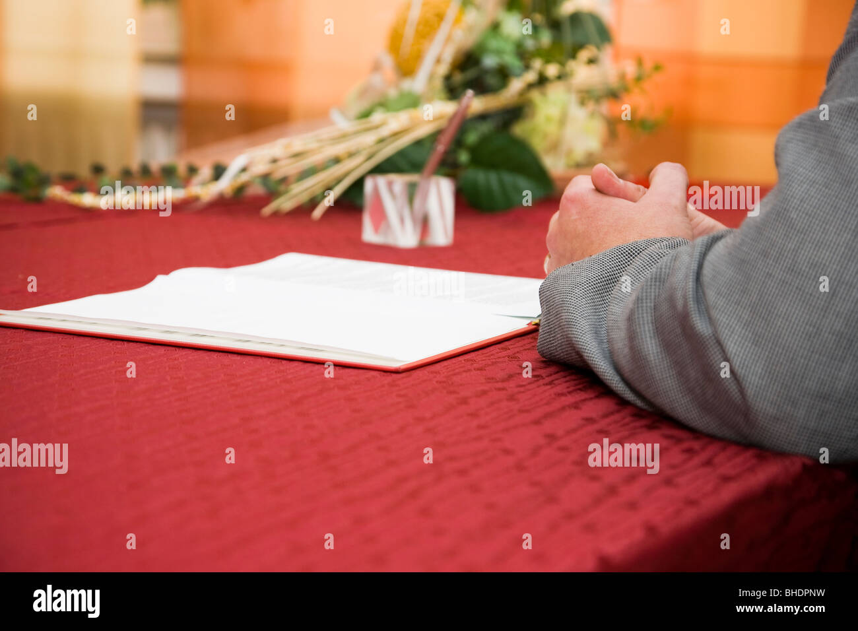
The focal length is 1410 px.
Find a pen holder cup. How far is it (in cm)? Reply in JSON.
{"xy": [402, 214], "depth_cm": 133.2}
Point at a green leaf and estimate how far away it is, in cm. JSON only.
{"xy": [503, 173], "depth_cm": 158.1}
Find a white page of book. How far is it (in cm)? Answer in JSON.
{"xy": [322, 305], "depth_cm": 96.6}
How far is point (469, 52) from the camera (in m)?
1.78
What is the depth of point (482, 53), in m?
1.75
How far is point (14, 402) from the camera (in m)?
0.79
